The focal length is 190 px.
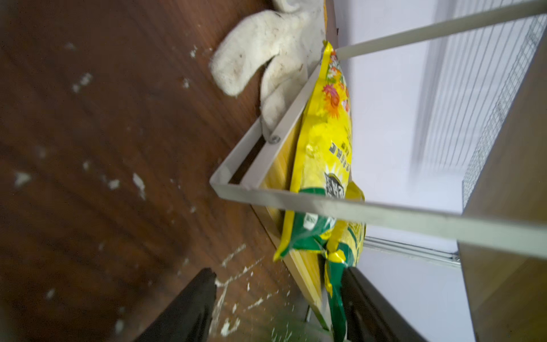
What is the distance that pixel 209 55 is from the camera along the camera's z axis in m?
0.110

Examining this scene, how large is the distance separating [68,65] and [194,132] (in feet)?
0.162

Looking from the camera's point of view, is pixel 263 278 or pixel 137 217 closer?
pixel 137 217

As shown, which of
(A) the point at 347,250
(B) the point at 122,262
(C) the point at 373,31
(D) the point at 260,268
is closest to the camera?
(B) the point at 122,262

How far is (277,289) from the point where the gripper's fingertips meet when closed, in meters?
0.122

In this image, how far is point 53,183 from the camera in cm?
6.1

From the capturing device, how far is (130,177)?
79 millimetres

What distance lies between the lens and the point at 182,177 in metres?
0.099

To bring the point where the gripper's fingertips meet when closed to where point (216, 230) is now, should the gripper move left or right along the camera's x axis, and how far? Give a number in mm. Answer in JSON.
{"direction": "left", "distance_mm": 38}

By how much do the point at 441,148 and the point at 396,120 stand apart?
142mm

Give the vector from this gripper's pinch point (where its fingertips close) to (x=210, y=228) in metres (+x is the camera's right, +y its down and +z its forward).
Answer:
(-0.040, -0.016, 0.022)

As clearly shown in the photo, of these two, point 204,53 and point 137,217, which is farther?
point 204,53

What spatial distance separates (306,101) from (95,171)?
12.6cm

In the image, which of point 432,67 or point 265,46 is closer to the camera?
point 265,46

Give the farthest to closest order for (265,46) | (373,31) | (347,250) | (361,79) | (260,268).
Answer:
(361,79) > (373,31) > (347,250) > (260,268) > (265,46)

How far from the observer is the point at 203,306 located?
0.082 m

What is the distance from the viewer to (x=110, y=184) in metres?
0.073

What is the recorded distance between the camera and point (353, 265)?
0.210m

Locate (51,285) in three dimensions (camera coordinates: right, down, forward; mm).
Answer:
(-72, 35, 62)

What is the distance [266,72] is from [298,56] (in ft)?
0.136

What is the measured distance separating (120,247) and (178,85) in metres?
0.071

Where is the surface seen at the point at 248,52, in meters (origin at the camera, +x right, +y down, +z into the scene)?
(-0.018, -0.071, 0.125)

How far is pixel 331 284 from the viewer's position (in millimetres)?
201

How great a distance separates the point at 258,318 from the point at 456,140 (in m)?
0.570

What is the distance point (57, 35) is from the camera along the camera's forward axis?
2.36 inches

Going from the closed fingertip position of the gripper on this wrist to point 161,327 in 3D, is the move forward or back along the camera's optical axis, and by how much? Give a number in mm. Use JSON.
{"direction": "back", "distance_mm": 35}

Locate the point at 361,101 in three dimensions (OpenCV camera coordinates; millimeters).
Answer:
(211, -153, 471)
